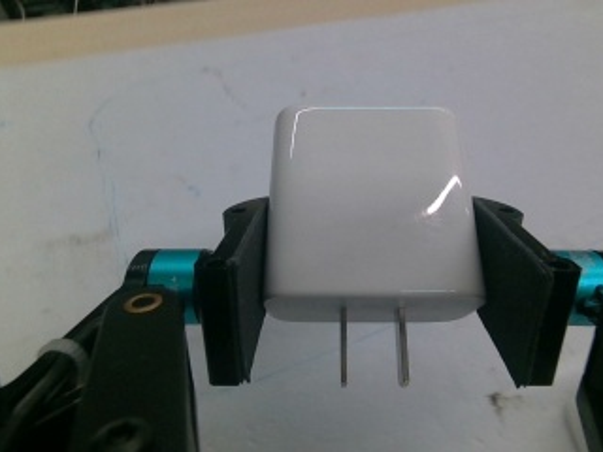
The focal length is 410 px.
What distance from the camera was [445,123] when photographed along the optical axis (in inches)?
4.32

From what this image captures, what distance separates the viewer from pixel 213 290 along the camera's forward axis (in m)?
0.077

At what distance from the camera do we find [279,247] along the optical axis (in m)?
0.094

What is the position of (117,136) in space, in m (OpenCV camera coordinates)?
(-0.091, -0.045, 0.210)

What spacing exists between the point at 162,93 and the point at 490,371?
8.34 inches

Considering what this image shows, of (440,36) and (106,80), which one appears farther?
(440,36)

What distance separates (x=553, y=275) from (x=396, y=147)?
5.0cm

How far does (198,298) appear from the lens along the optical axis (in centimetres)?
8.3

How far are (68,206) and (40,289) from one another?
0.039 meters

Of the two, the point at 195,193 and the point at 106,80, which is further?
the point at 106,80

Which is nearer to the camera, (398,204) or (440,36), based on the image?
(398,204)

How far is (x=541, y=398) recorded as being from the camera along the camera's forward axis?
0.478 ft

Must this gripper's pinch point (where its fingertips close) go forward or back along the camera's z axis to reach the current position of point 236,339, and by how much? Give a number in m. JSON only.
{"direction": "back", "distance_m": 0.031}

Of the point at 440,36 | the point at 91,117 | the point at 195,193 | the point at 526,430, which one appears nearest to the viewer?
the point at 526,430

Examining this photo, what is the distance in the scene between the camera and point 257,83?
238 mm

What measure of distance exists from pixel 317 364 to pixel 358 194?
80 millimetres

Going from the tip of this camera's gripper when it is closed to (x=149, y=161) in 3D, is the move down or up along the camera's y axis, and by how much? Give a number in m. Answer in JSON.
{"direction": "up", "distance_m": 0.033}

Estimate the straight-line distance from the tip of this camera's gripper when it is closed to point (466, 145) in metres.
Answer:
0.138

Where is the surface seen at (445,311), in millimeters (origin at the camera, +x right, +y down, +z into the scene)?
(34, 20, 93)

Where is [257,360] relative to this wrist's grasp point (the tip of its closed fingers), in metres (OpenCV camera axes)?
(-0.034, 0.047, 0.041)

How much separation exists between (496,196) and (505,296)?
132 mm

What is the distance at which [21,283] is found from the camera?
0.542ft

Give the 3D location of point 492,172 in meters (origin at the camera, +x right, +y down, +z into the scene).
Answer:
(0.101, -0.028, 0.208)

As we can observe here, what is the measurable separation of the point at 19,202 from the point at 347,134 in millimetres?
156

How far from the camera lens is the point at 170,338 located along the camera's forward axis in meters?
0.064

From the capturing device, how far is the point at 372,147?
0.105 meters

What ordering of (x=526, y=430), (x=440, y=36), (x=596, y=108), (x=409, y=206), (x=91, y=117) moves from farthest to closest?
1. (x=440, y=36)
2. (x=596, y=108)
3. (x=91, y=117)
4. (x=526, y=430)
5. (x=409, y=206)
